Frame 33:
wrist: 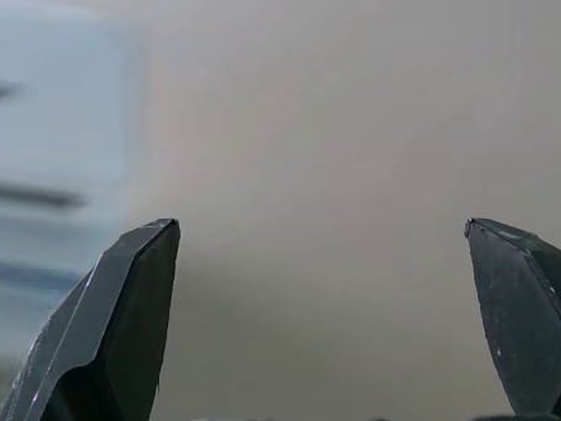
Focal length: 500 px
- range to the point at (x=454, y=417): 198 mm
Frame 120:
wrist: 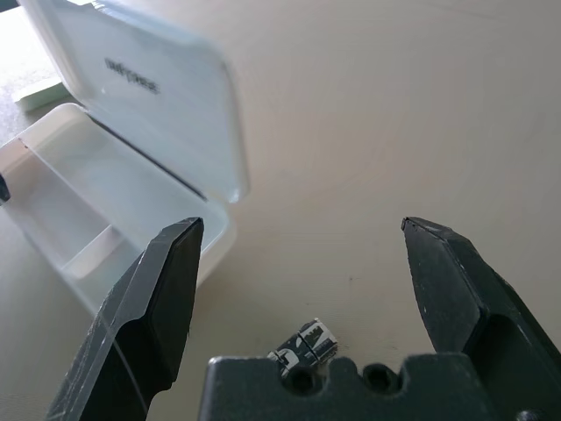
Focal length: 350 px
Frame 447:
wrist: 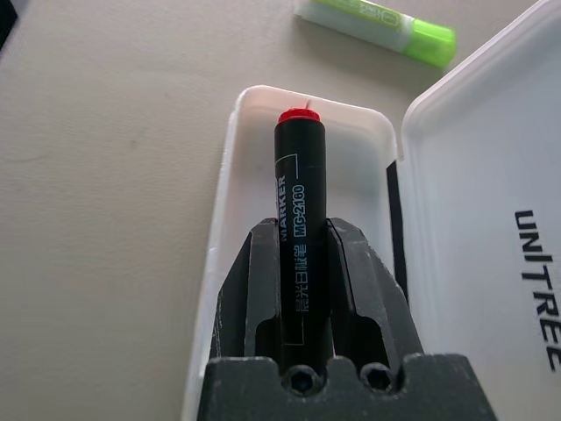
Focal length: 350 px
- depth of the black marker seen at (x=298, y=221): 115 mm
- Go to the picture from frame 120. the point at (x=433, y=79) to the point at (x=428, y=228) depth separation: 214 mm
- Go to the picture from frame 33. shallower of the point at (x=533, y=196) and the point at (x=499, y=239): The point at (x=499, y=239)
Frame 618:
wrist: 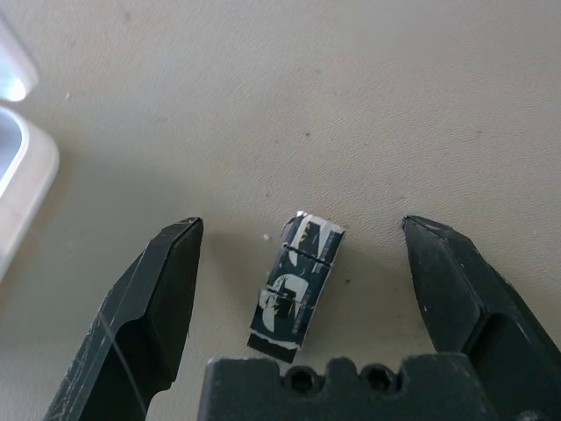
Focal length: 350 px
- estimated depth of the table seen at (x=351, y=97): 141 mm
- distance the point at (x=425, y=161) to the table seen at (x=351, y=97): 39 mm
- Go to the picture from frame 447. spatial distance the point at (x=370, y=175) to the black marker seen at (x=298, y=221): 86 mm
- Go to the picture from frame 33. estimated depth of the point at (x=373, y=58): 427 mm
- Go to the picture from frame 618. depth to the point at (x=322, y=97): 141 mm
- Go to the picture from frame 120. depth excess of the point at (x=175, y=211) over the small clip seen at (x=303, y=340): 67 mm
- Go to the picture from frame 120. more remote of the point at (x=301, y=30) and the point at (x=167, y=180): The point at (x=301, y=30)
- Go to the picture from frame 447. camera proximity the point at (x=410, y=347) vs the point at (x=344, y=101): The point at (x=410, y=347)
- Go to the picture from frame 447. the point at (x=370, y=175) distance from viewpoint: 186 mm
